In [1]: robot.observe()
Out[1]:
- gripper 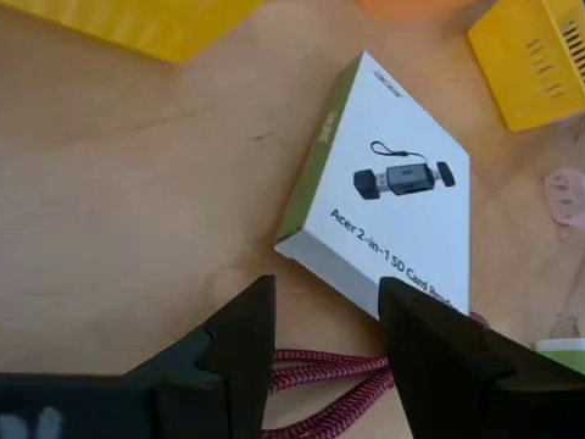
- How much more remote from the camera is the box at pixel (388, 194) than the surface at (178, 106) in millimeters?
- 22 millimeters.
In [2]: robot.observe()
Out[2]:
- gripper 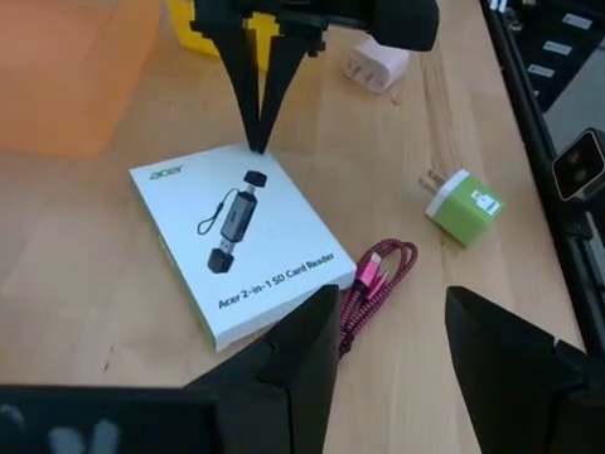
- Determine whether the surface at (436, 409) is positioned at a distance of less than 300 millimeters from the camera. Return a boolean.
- True
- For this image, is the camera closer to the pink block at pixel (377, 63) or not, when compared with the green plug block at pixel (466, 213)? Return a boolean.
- False
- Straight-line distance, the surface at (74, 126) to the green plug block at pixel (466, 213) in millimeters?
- 239 millimeters.
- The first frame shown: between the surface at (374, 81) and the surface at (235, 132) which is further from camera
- The surface at (374, 81).
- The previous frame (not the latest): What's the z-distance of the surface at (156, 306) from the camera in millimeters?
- 109 millimeters.
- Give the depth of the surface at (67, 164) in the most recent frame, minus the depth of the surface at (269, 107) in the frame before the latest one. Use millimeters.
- 100 millimeters.
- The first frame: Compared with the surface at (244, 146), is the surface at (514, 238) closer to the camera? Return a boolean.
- False
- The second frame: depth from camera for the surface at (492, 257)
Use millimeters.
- 272 millimeters.
